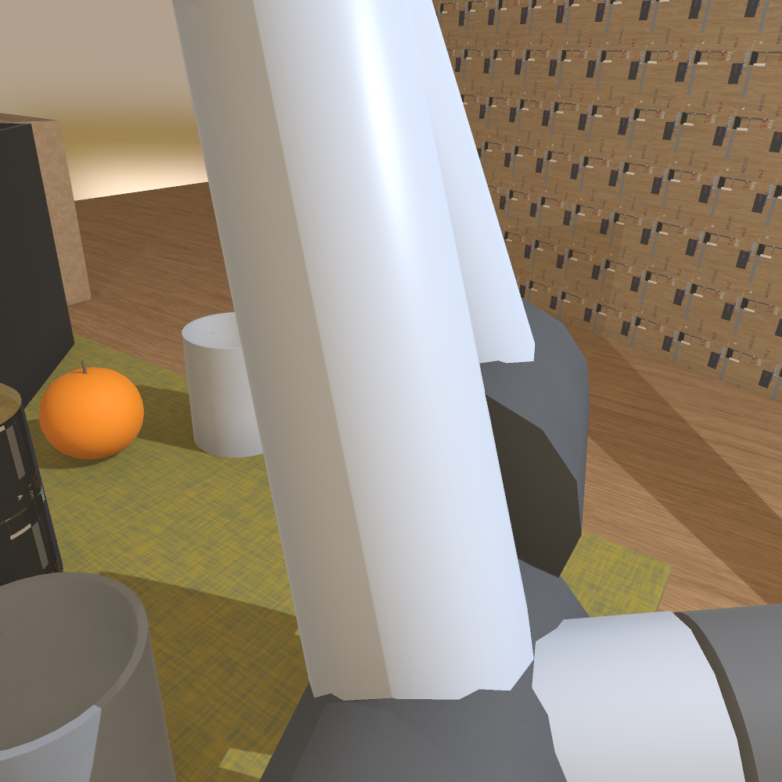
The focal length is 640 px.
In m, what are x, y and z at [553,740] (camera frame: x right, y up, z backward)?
(0.039, -0.083, -0.152)

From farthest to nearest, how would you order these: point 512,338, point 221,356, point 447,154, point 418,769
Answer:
1. point 221,356
2. point 512,338
3. point 447,154
4. point 418,769

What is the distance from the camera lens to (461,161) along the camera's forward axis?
0.187 metres

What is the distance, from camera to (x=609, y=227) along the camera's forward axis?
2.707 metres

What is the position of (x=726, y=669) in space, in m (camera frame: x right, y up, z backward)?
(0.083, -0.069, -0.158)

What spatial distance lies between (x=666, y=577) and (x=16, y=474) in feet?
1.247

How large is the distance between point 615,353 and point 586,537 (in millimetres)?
2417

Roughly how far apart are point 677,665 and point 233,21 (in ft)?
0.622

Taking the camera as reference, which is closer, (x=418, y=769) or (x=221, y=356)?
(x=418, y=769)

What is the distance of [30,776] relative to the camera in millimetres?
179

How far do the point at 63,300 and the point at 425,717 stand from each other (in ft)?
2.115

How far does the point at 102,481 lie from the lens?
46.9cm

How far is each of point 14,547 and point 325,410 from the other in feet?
0.881

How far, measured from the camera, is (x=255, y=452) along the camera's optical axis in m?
0.507

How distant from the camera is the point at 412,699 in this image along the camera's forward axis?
149 millimetres

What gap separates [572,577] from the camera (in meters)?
0.398

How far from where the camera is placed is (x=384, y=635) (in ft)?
0.488

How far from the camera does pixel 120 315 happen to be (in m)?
2.861

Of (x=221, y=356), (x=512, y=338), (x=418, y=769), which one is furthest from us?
(x=221, y=356)

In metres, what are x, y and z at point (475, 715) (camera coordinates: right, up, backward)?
(0.019, -0.074, -0.146)

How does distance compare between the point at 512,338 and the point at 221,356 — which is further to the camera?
the point at 221,356

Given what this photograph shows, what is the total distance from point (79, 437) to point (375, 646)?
0.381m
